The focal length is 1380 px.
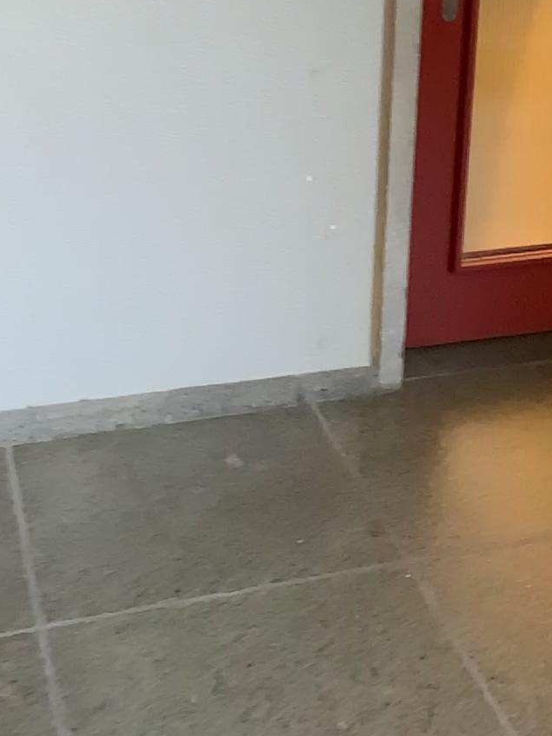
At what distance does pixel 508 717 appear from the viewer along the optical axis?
232cm

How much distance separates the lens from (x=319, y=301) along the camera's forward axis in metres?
3.16

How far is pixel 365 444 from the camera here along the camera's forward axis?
121 inches

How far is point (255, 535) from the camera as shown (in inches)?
109

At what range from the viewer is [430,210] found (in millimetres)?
3303

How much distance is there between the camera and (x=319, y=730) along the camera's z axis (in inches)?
90.3

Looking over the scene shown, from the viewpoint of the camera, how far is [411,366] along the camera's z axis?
3.38m

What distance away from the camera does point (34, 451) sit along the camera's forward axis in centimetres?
302

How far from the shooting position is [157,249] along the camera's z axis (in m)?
2.99
